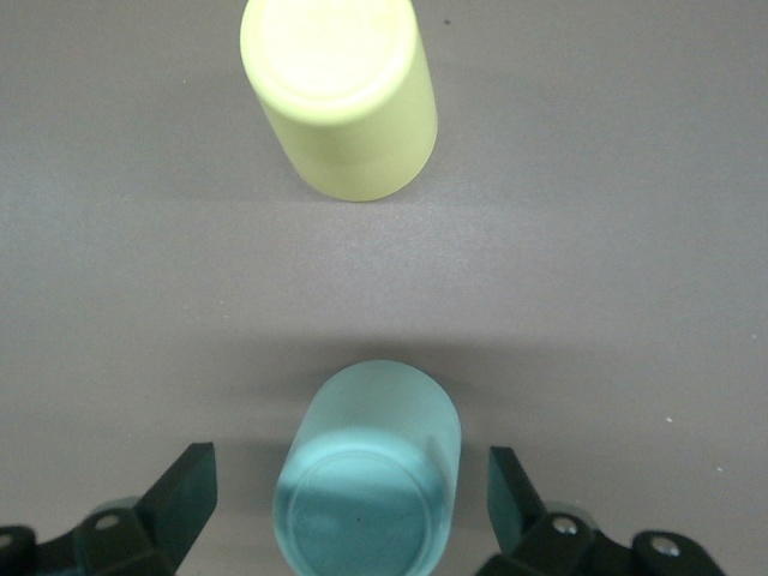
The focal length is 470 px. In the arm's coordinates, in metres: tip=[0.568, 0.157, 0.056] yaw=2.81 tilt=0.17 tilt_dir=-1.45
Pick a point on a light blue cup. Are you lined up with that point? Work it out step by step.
Light blue cup: at (366, 485)
Where the gripper would land: (356, 458)
Error right in the image ≈ 0.007 m
Error up in the image ≈ 0.000 m
Image right, in the arm's axes = (cos(yaw), sin(yaw)) = (cos(2.81), sin(2.81)) = (-0.946, 0.326)
Image up, in the arm's axes = (-sin(yaw), cos(yaw)) = (-0.326, -0.946)
Move = error right · image right + error up · image up = 0.007 · (-0.946, 0.326) + 0.000 · (-0.326, -0.946) = (-0.007, 0.002) m
New position = tip + move = (0.568, 0.157) + (-0.007, 0.002) = (0.561, 0.159) m
Distance to move = √((-0.007)² + 0.002²) = 0.007 m
Lined up (within 0.02 m)? 0.007 < 0.02, so yes
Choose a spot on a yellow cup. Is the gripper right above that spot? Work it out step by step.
Yellow cup: at (337, 71)
Where the gripper would land: (356, 458)
Error right in the image ≈ -0.001 m
Error up in the image ≈ 0.126 m
Image right, in the arm's axes = (cos(yaw), sin(yaw)) = (cos(2.81), sin(2.81)) = (-0.946, 0.326)
Image up, in the arm's axes = (-sin(yaw), cos(yaw)) = (-0.326, -0.946)
Move = error right · image right + error up · image up = -0.001 · (-0.946, 0.326) + 0.126 · (-0.326, -0.946) = (-0.040, -0.120) m
New position = tip + move = (0.568, 0.157) + (-0.040, -0.120) = (0.528, 0.037) m
Distance to move = √((-0.040)² + (-0.120)²) = 0.126 m
Lined up (within 0.02 m)? 0.126 ≥ 0.02, so no
